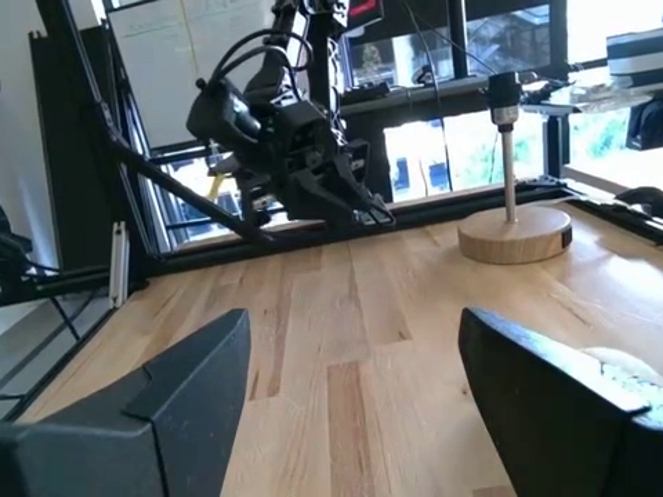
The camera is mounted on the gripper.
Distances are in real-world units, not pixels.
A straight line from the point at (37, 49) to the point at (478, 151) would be 279.7cm long.
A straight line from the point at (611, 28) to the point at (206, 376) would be 393.9cm long.
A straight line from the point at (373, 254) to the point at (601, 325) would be 32.9cm long.
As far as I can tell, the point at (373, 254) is 67.7cm from the camera.
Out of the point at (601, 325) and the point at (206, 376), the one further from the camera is the point at (601, 325).
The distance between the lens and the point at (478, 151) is 253.4cm.
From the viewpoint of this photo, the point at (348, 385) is 38.9cm away.
